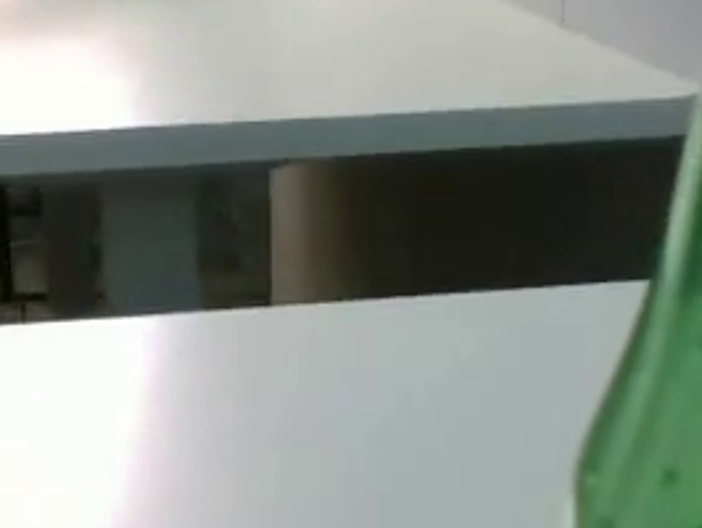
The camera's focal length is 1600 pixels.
measured depth of pixel x=186, y=77: 1072 millimeters
camera range to pixel x=605, y=178: 1065 millimeters
pixel x=679, y=455 range from camera: 88 millimeters
pixel x=180, y=62 depth (from camera): 1134 millimeters
